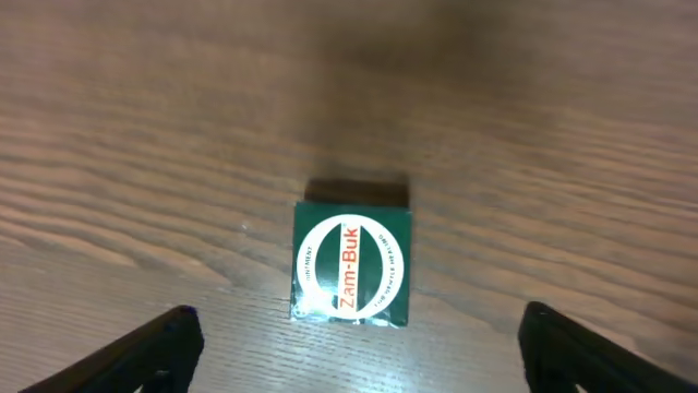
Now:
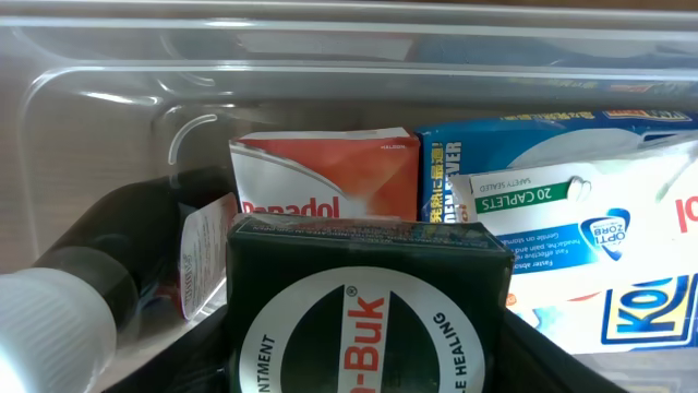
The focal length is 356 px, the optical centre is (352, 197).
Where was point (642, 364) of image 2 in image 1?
out of view
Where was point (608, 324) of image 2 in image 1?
out of view
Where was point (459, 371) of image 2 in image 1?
moved
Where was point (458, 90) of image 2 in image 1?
out of view
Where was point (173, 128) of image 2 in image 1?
out of view
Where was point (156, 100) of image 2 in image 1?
out of view
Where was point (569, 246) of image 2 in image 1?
out of view
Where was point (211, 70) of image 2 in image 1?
out of view
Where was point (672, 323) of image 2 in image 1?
out of view
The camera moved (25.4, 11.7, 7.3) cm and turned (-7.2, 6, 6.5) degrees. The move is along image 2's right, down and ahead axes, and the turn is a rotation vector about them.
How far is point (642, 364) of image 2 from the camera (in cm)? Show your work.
Same point in image 1: out of view, so can't triangulate
Depth ≈ 15.9 cm
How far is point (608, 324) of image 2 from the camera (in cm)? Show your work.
Same point in image 1: out of view, so can't triangulate
Depth ≈ 15.2 cm
